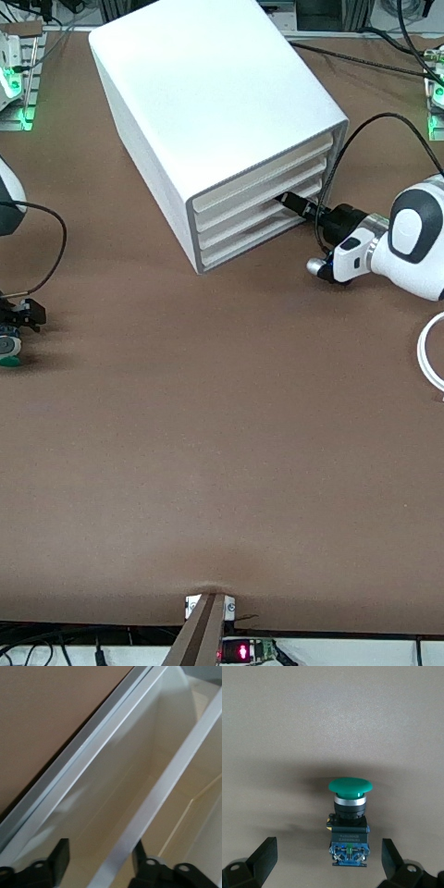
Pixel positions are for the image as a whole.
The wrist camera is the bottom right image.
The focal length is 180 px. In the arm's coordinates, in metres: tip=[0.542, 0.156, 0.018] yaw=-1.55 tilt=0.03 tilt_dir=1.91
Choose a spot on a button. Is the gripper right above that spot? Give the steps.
Button: pixel (350, 818)
Spot straight below the gripper: (331, 843)
Gap right in the picture ~ 0.018 m
Gap up in the picture ~ 0.026 m
Picture right, in the arm's axes = (cos(yaw), sin(yaw)) = (cos(-1.55), sin(-1.55)) = (0.021, -1.000)
Picture up, in the arm's axes = (-sin(yaw), cos(yaw)) = (1.000, 0.021)
Move = gap right * picture right + gap up * picture up = 0.018 * (0.021, -1.000) + 0.026 * (1.000, 0.021) = (0.026, -0.017) m
Goal = tip + move = (0.542, 0.156) + (0.026, -0.017) = (0.568, 0.139) m
Distance to move = sqrt(0.026**2 + (-0.017)**2) = 0.031 m
Lined up (within 0.02 m)? 0.031 >= 0.02, so no
